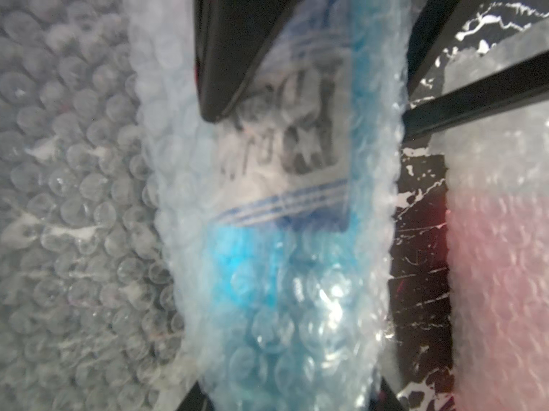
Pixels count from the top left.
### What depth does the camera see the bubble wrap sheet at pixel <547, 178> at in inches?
3.2 in

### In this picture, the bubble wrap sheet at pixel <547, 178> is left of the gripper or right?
right

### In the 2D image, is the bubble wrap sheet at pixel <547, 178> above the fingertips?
yes

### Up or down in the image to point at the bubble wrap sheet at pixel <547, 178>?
up

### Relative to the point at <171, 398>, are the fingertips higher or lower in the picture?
higher

